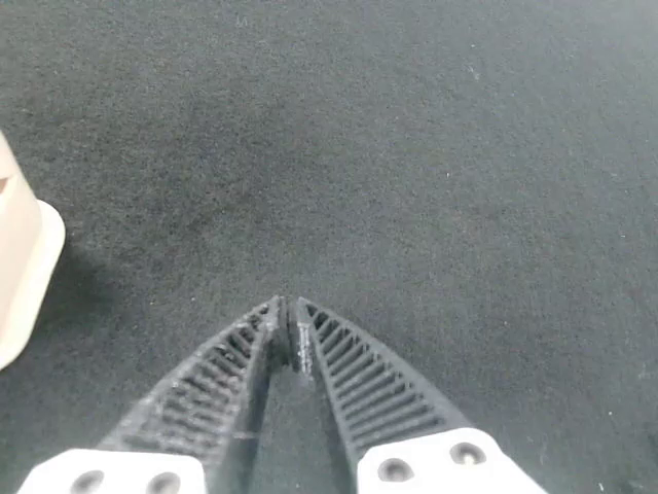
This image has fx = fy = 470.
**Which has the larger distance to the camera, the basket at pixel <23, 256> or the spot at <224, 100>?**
Of the basket at pixel <23, 256> and the spot at <224, 100>, the more remote from the camera is the spot at <224, 100>.

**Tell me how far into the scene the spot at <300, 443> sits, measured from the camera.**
The spot at <300, 443> is at a depth of 15.7 cm.

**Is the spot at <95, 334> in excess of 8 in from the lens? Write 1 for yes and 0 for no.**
0

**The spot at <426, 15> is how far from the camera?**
In this image, the depth of the spot at <426, 15> is roughly 27.5 cm.

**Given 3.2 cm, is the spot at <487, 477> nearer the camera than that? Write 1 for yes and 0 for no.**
0

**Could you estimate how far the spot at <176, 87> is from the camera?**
In camera coordinates, the spot at <176, 87> has a depth of 21.1 cm.

